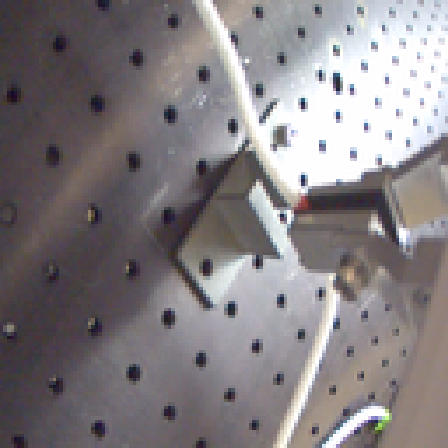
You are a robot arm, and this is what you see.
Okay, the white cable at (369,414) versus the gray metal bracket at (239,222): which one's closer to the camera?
The gray metal bracket
